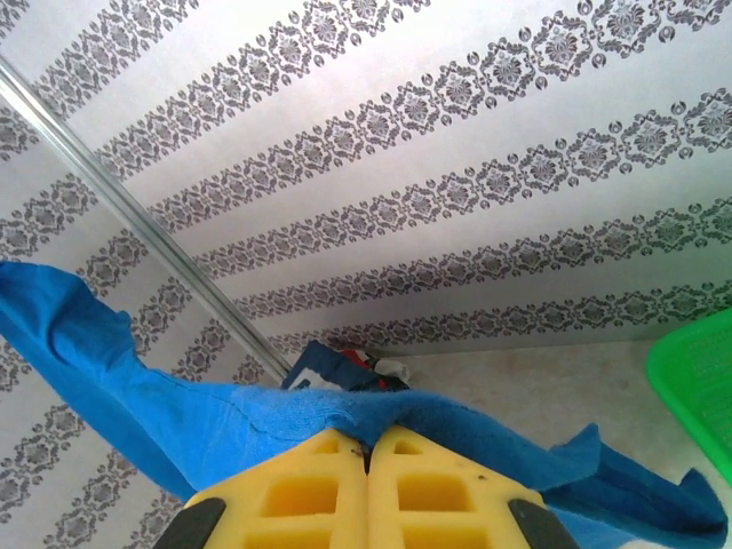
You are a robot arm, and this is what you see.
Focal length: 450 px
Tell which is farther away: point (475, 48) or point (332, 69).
point (332, 69)
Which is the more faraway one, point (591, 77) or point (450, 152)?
point (450, 152)
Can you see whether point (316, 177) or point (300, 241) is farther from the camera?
point (300, 241)
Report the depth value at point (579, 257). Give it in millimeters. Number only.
644
